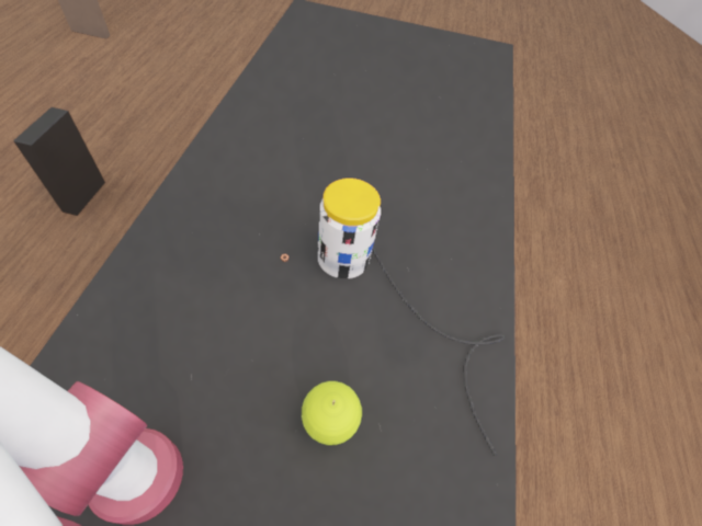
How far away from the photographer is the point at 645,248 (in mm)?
1598

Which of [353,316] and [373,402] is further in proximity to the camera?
[353,316]

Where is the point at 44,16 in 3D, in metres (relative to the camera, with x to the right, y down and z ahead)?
(-1.555, -1.249, 2.120)

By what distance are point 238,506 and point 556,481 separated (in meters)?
0.977

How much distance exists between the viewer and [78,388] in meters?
0.309

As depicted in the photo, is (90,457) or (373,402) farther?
(373,402)

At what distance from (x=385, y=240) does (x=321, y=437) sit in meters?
0.317

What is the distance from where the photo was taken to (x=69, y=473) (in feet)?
0.918

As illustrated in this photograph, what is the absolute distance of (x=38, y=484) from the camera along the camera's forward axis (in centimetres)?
27.0

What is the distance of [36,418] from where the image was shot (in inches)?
10.01

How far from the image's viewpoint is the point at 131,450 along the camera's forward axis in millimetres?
349

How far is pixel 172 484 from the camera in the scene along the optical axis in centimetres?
41.0

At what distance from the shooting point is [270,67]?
0.895 metres

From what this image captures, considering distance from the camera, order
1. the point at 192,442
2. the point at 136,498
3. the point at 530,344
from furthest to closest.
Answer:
the point at 530,344 > the point at 192,442 > the point at 136,498

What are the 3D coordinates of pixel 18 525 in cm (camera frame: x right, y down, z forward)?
(-16.8, 13.2, 21.1)

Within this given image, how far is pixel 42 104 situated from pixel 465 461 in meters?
2.089

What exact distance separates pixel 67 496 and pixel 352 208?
0.370m

